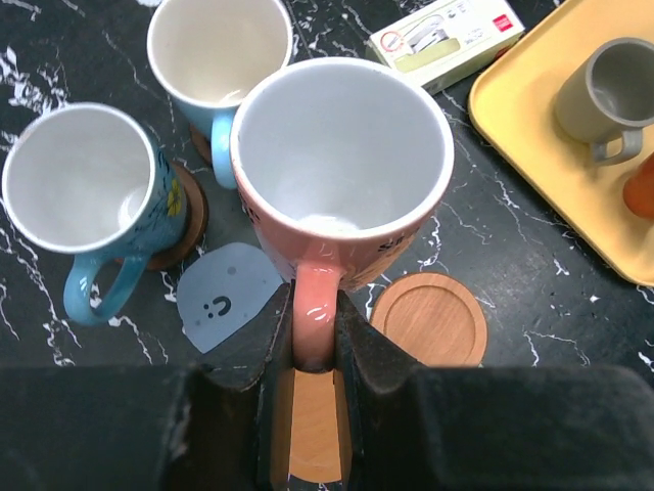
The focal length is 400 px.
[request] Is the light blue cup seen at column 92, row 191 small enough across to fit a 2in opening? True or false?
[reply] False.
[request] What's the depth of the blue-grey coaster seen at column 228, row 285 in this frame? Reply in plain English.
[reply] 12.2in.
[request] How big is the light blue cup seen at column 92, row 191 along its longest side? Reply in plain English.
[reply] Roughly 4.4in.
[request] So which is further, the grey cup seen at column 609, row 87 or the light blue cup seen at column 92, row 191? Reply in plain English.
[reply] The grey cup is more distant.
